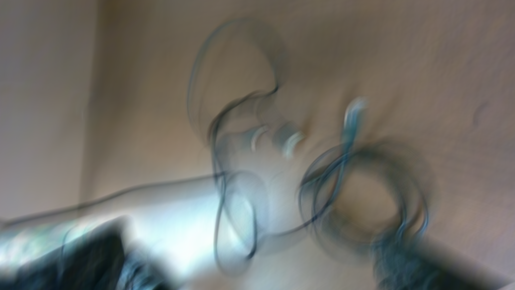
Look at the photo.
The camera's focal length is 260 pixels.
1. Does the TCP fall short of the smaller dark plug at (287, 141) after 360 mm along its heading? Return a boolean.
false
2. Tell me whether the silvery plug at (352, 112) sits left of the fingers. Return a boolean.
false
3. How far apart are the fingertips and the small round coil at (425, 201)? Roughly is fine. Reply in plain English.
Looks like 223 mm.
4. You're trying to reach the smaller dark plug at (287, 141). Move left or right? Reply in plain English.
Right, as far as I can tell.
